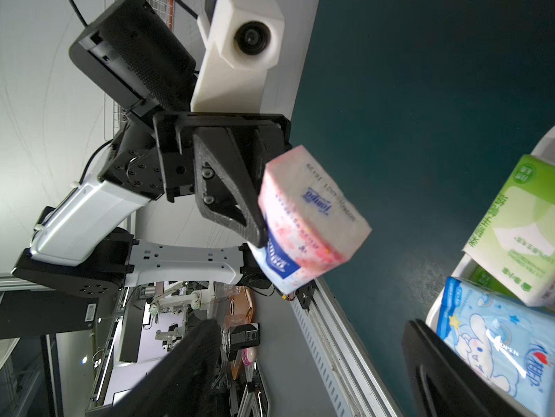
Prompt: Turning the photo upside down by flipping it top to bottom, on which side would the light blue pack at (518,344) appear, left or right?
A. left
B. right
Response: B

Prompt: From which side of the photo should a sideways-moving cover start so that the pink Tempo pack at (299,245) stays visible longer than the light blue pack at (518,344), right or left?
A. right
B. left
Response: A

